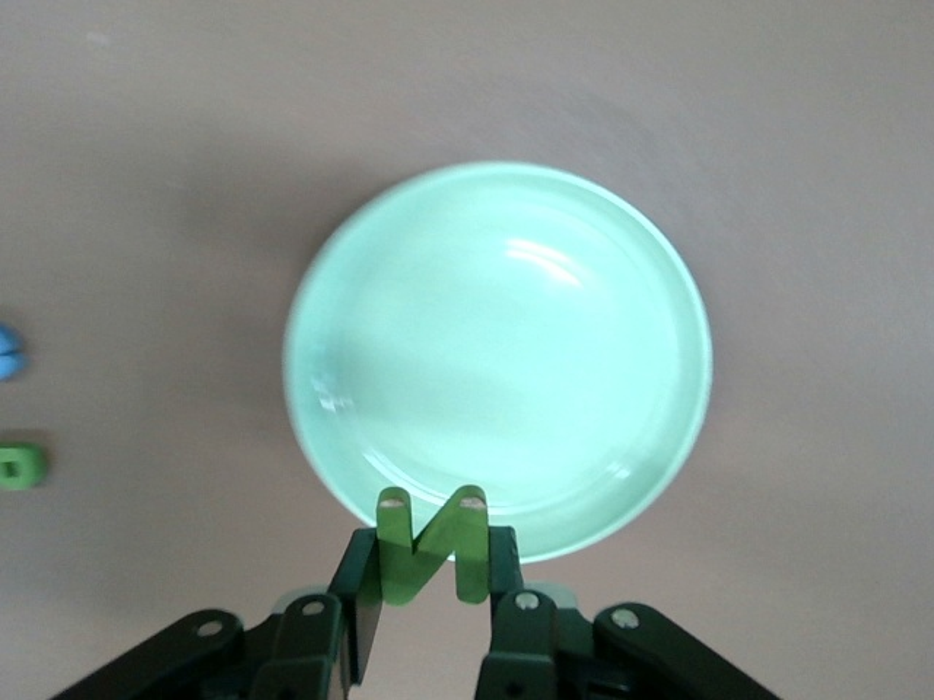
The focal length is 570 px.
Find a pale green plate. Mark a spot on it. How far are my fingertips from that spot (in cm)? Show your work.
Where the fingertips would meet: pixel (433, 557), depth ≈ 16.4 cm
Pale green plate: pixel (498, 331), depth ≈ 28.0 cm
Forward = object depth - fingertip depth = 28.0 - 16.4 = 11.6 cm
Right of the fingertips ≈ 2.5 cm
Down from the fingertips ≈ -7.0 cm
Straight-line distance = √(forward² + right² + down²) = √(11.6² + 2.5² + (-7.0)²) = 13.8 cm
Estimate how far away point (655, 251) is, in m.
0.254
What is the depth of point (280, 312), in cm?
27.9
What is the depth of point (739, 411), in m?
0.296
